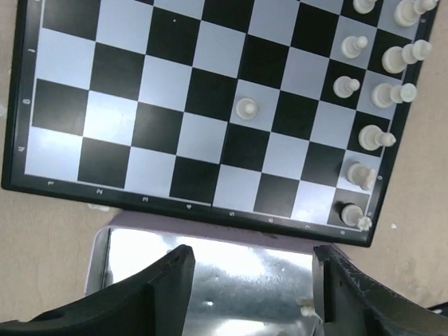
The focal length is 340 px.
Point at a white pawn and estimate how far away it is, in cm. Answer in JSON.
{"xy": [353, 44], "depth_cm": 24.6}
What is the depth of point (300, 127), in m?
0.263
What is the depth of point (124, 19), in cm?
22.3
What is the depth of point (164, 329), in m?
0.105
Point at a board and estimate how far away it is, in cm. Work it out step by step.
Location: (130, 139)
Edges: (12, 72), (404, 126)
Apparent span = √((404 − 12)² + (126 − 72)²) = 396 px
True span ≈ 28.3 cm
Distance = focal length × true span ÷ apparent span = 340 × 28.3 ÷ 396 = 24.3 cm
